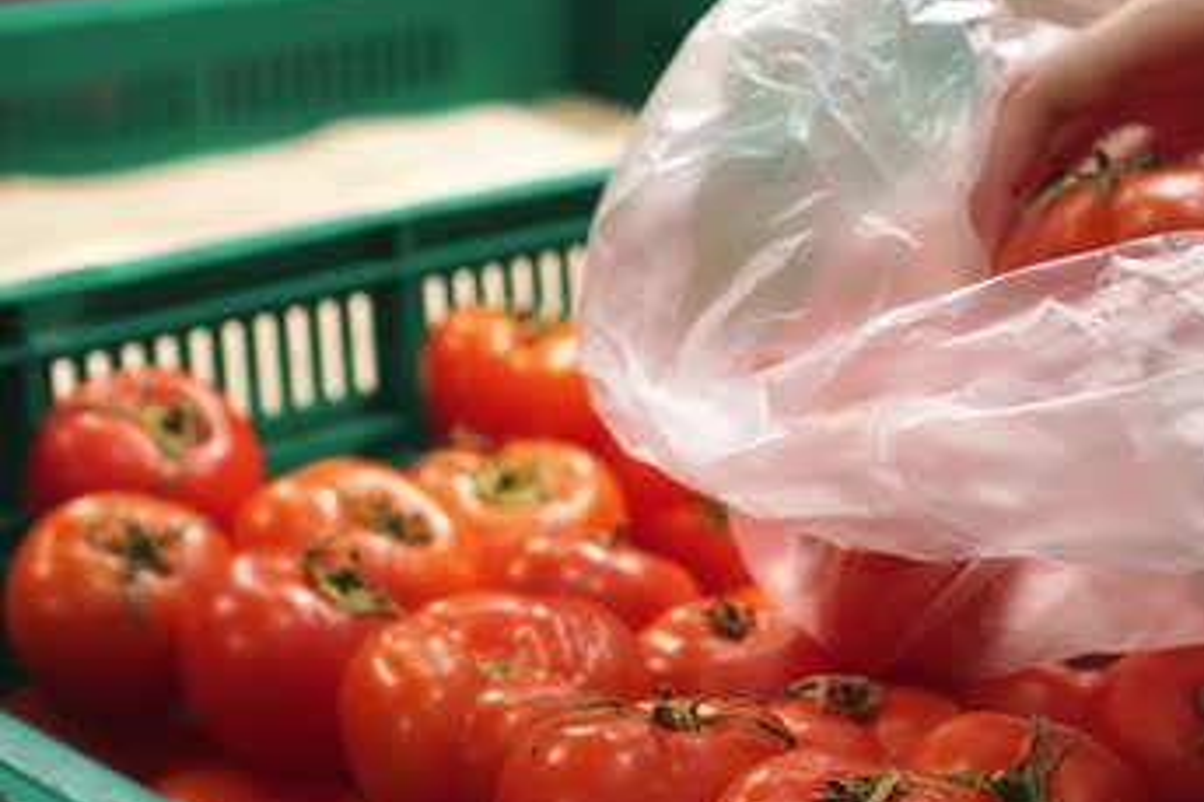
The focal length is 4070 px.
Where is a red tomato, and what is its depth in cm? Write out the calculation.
Pixel: (446, 698)
Edges: (365, 796), (582, 600)
Apparent span = sqrt((582 - 365)^2 + (796 - 600)^2) = 292 px
Actual span ≈ 7.6 cm
Distance from the camera = focal length * actual span / apparent span = 4070 * 7.6 / 292 = 105.9 cm
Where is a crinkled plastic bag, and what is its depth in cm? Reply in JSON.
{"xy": [953, 365], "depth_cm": 100.2}
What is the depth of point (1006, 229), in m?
1.14
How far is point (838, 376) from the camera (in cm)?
103.0
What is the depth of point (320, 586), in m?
1.12
